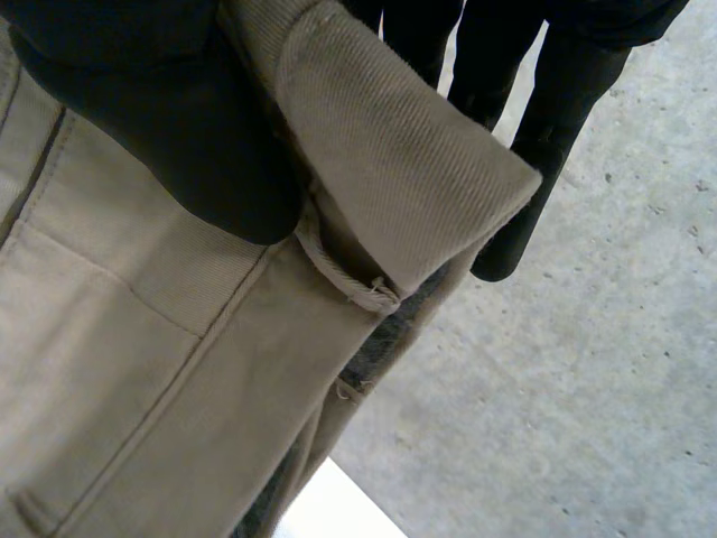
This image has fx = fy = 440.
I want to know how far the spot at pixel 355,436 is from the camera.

Roughly 719 millimetres.

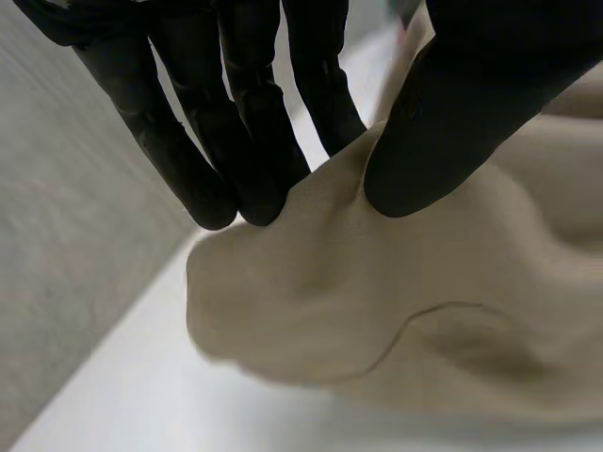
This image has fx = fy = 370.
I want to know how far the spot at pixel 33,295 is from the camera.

Roughly 484 millimetres.

